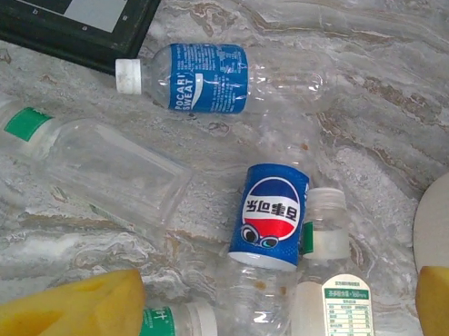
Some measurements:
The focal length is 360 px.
Would pulling the Pocari bottle at [202, 79] toward the white-label bottle at [332, 299] mean dragging it to the right in the image?
=> yes
Reading the camera's view from left to right, is the gripper reached after the white-label bottle at [332, 299]?
=> no
